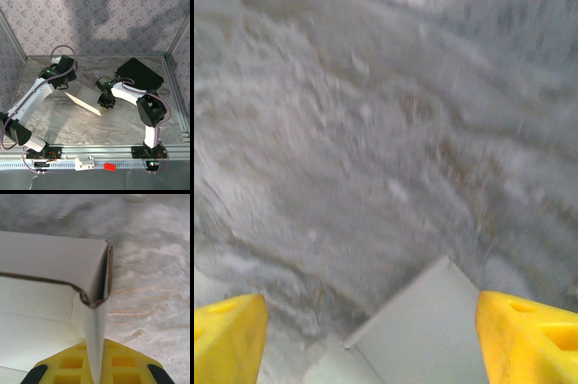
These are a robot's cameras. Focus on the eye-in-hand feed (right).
| depth reading for the paper box at (x=426, y=336) | 34.3 centimetres |
| line length the surface at (x=365, y=324) to the surface at (x=295, y=59) | 33.7 centimetres |
| camera distance difference the surface at (x=558, y=37) vs the surface at (x=365, y=324) | 12.4 centimetres |
